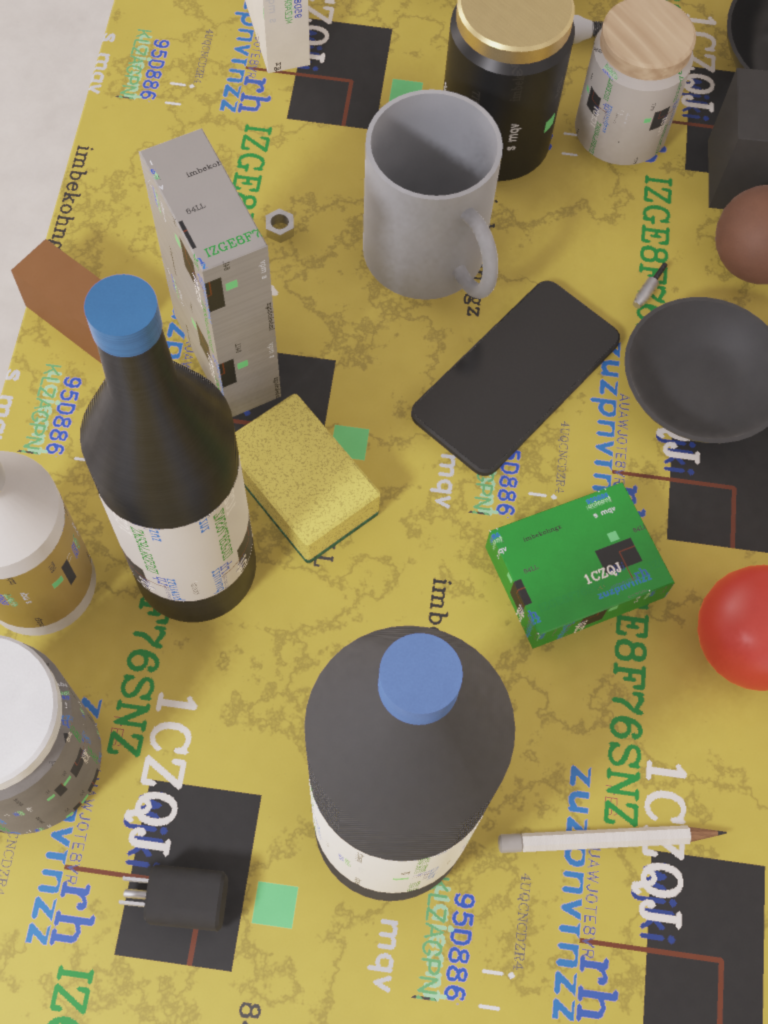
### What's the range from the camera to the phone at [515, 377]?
Roughly 85.9 centimeters.

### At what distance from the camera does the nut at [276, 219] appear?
Roughly 90.8 centimeters.

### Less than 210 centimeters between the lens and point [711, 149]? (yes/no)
Yes.

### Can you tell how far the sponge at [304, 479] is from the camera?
Roughly 79.6 centimeters.

